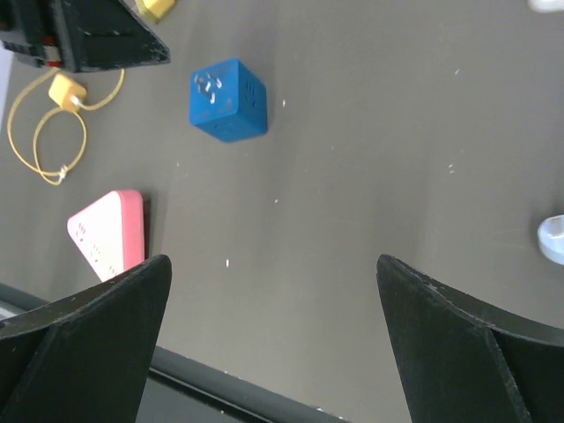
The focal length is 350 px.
(1) If a tool sits on the right side of the pink triangular socket block @ x=107, y=233 in the camera's view and pushes it sideways, will the pink triangular socket block @ x=107, y=233 move away from the gripper?
Solution: Yes
(2) If a gradient fades the image to black at its bottom edge, which of the blue cube socket or the pink triangular socket block @ x=107, y=233 would be dimmed more?
Solution: The pink triangular socket block
(3) From the wrist camera's view, which side of the blue cube socket faces away from the gripper: right or left?
Solution: Left
(4) When laying out callouts, which side of the blue cube socket, left or right, is nearer the gripper?
Solution: Right
(5) To drag a selection box from the center of the pink triangular socket block @ x=107, y=233 to the center of the blue cube socket in top-origin pixel coordinates, would the y displacement be positive or negative?
Solution: Negative
